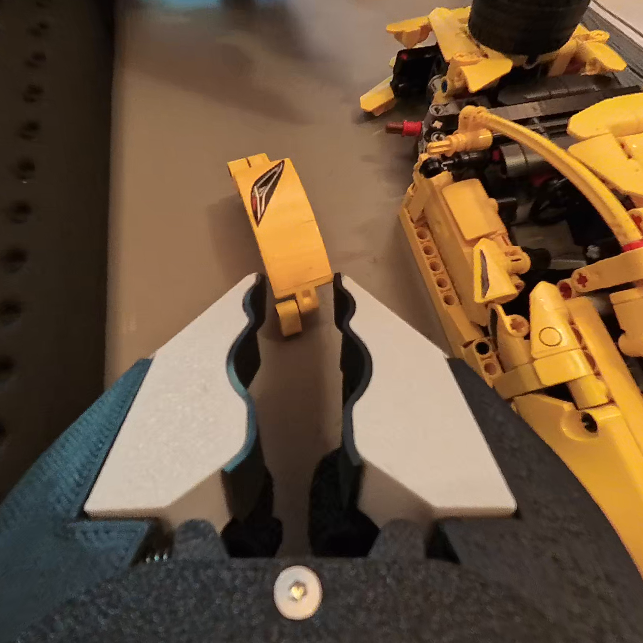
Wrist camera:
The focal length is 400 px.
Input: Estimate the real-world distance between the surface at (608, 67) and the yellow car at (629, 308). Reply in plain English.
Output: Estimated: 4.4 in.
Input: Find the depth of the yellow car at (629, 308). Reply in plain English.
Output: Approximately 4.5 in.
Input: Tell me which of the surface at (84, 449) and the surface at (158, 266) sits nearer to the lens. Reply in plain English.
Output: The surface at (84, 449).
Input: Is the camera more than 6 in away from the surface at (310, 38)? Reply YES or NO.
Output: YES.
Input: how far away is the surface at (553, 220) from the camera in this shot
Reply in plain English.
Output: 6.2 in.
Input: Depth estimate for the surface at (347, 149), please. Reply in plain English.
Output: Around 7.9 in.
